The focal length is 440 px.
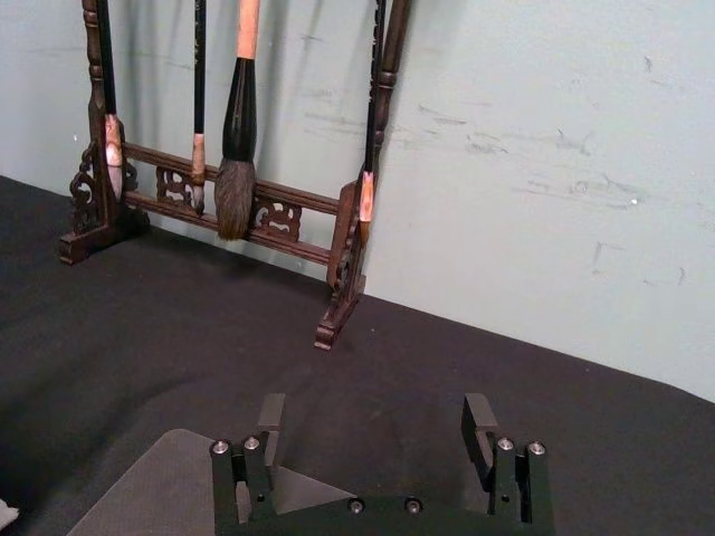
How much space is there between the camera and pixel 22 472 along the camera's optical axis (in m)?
0.225

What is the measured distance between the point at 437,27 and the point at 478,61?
0.040 m

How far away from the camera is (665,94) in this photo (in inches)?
11.60

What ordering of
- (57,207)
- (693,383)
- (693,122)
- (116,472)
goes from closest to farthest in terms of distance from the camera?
(116,472)
(693,122)
(693,383)
(57,207)

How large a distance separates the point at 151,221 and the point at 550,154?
1.320 ft

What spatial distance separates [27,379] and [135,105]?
28.7cm

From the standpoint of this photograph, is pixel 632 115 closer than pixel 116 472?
No

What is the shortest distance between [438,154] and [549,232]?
0.110 m

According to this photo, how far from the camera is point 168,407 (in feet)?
0.906

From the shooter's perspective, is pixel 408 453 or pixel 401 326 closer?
pixel 408 453

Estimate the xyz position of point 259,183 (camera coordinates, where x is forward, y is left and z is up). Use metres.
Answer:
(0.361, 0.078, 0.069)

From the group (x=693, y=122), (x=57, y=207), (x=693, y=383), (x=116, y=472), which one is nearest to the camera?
(x=116, y=472)

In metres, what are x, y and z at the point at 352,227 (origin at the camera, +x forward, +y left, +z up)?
(0.338, 0.002, 0.031)

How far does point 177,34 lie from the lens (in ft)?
1.301

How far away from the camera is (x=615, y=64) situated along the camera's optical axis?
0.297 m

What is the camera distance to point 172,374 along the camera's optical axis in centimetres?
30.1

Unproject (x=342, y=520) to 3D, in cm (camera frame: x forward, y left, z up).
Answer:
(11.3, 0.3, -6.5)

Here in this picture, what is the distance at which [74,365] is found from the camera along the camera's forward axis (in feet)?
0.960

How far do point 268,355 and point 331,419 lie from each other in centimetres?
7.4

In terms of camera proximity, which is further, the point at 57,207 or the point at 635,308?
the point at 57,207

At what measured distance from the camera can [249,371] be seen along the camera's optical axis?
1.036 feet

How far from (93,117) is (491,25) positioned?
32.9 cm

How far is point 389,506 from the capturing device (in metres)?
0.117
